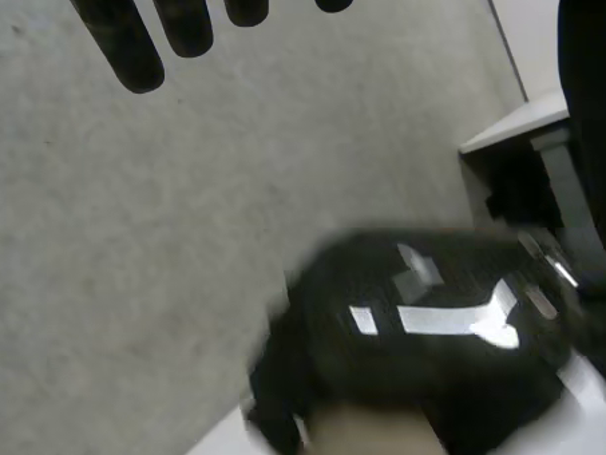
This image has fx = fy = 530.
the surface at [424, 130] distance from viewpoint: 155 cm
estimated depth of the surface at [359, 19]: 141 cm
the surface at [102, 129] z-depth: 76 cm
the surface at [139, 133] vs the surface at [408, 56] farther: the surface at [408, 56]
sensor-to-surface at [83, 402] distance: 65 cm
